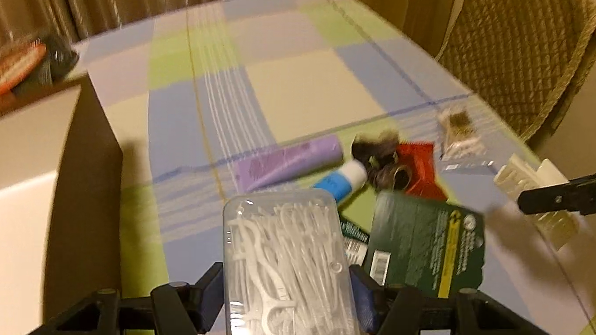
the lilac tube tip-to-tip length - 110 mm.
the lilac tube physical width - 33 mm.
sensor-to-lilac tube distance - 323 mm.
